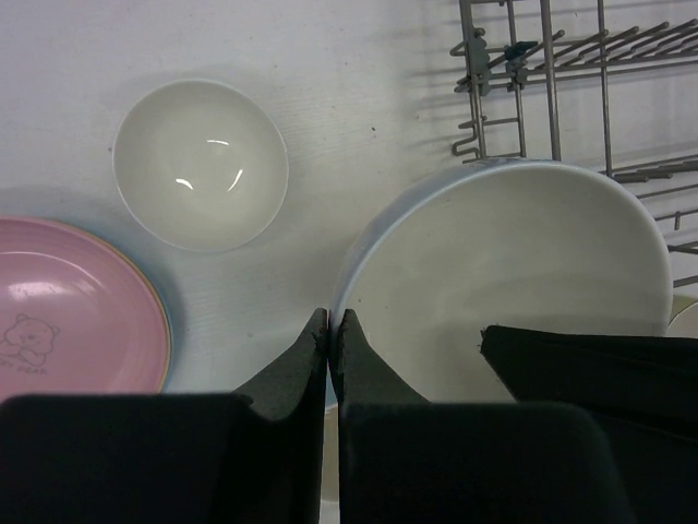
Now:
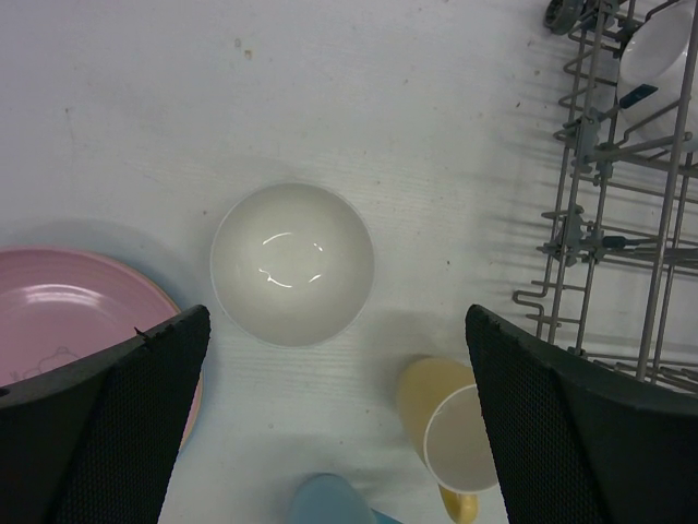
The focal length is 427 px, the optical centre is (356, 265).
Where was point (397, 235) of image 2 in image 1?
[312, 116]
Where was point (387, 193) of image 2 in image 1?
[288, 75]
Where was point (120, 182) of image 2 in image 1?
[11, 140]
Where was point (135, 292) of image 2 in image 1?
[66, 241]
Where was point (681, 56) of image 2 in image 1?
out of view
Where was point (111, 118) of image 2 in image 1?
out of view
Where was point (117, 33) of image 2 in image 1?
out of view
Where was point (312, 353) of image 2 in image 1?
[265, 256]
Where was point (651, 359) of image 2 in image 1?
[604, 171]
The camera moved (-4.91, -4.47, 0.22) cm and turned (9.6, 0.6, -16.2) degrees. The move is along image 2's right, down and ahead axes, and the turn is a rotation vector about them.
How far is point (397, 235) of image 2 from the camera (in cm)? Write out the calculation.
Same point in image 1: (312, 116)
Lens distortion: small
With the camera's turn undone = (312, 116) rotated by (-9.6, -0.6, 16.2) degrees = (341, 185)
Disparity in x = 341 - 397 = -56 px
Pixels from centre = 341 - 356 = -15 px
Depth = (focal length * move right - pixels from centre * move ahead) / disparity = (427 * (-4.91) - (-15) * 0.22) / (-56) = (-2096.57 - (-3.3)) / (-56) = -2093.27 / (-56) = 37.4 cm
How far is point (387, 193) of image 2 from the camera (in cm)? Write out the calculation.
Same point in image 1: (288, 75)
Lens distortion: small
With the camera's turn undone = (288, 75) rotated by (-9.6, -0.6, 16.2) degrees = (330, 143)
Disparity in x = 330 - 387 = -57 px
Pixels from centre = 330 - 356 = -26 px
Depth = (focal length * move right - pixels from centre * move ahead) / disparity = (427 * (-4.91) - (-26) * 0.22) / (-57) = (-2096.57 - (-5.72)) / (-57) = -2090.85 / (-57) = 36.7 cm
